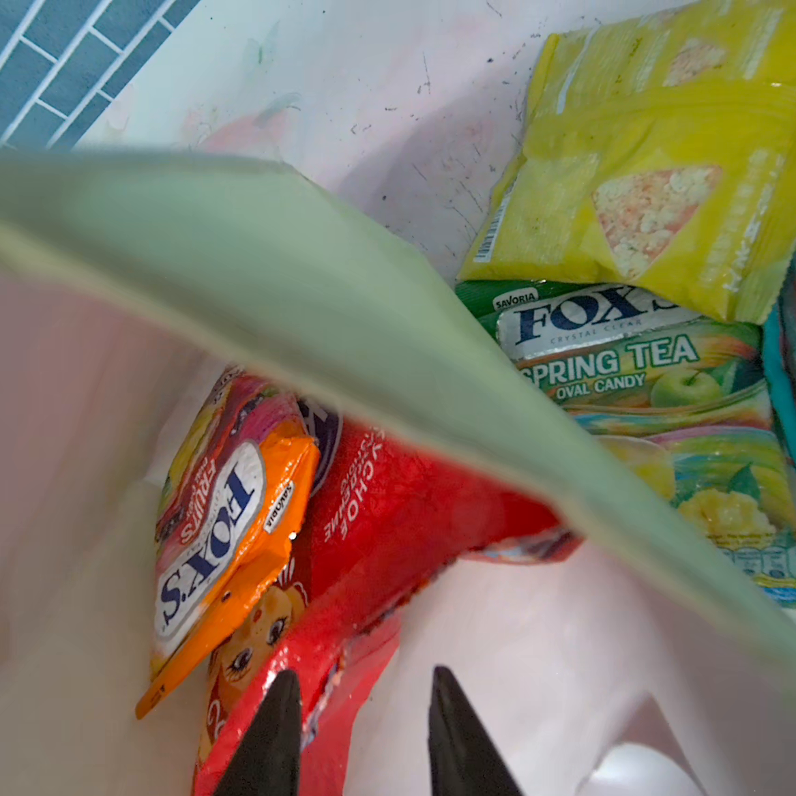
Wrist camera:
Question: Once the picture is given a quarter turn to the right, is the yellow pack @ (x=688, y=109) positioned lower or higher than the orange pack @ (x=238, y=484)?
Answer: lower

Question: Switching this landscape shot to portrait by rotating it 90 degrees to the right, is the yellow pack @ (x=688, y=109) below or above the orange pack @ (x=238, y=484)?
Answer: below

